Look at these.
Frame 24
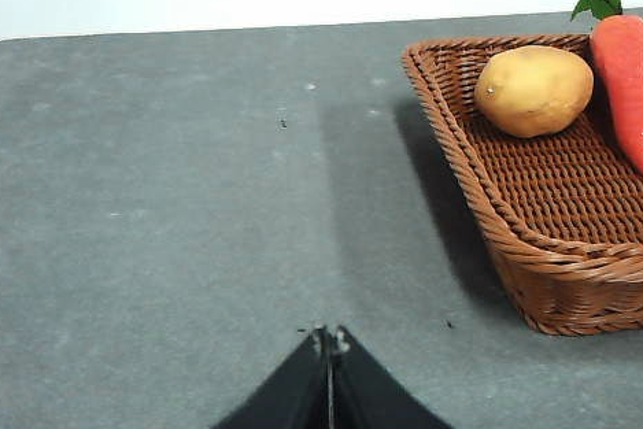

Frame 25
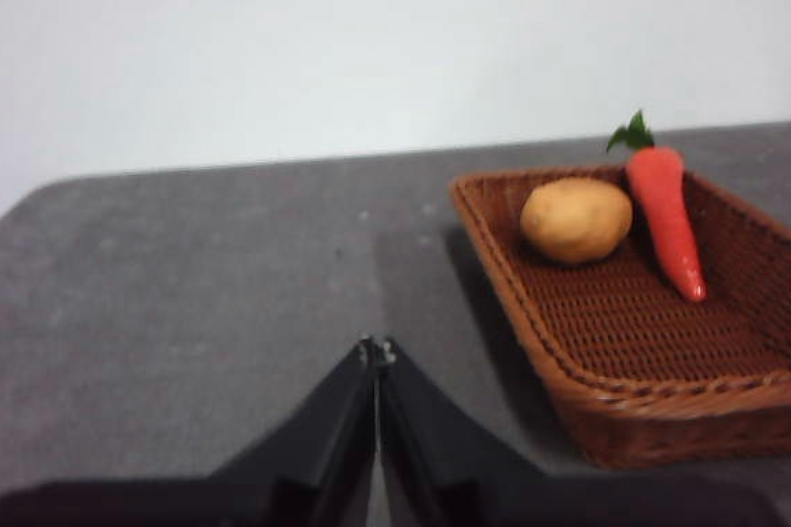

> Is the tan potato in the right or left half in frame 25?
right
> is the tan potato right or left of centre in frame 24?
right
